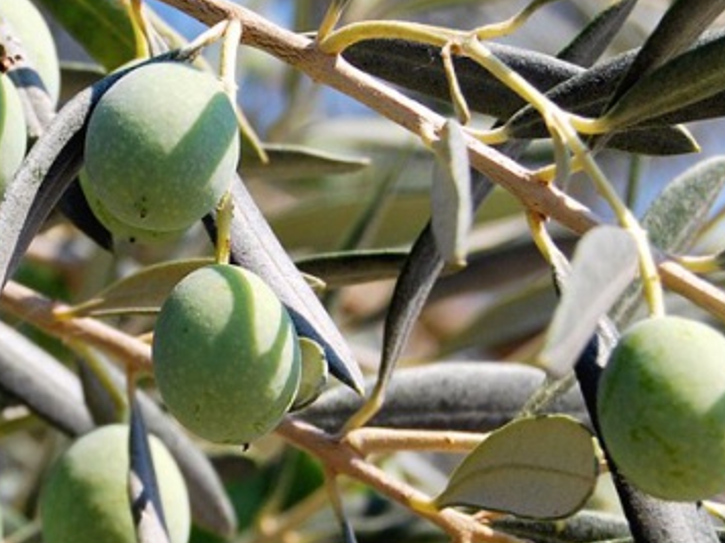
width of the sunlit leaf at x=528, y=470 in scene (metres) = 0.011
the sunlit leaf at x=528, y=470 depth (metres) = 0.282
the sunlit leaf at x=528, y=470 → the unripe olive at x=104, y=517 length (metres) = 0.062
